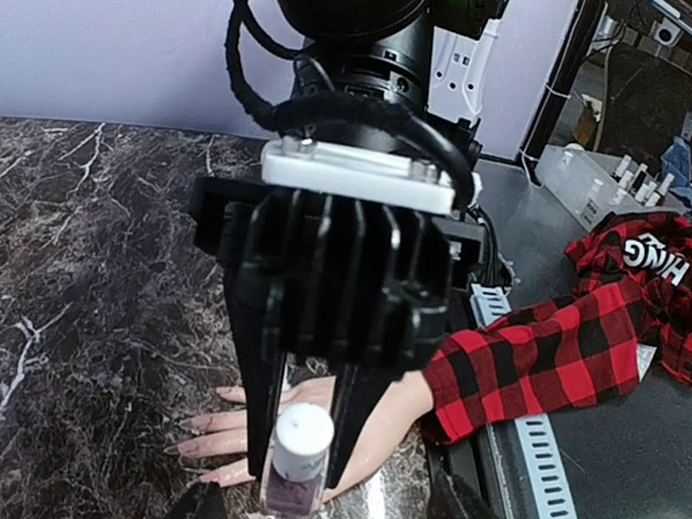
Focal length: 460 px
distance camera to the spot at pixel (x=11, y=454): 250 mm.
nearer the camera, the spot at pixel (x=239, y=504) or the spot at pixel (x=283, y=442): The spot at pixel (x=283, y=442).
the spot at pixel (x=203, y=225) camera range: 149 mm.
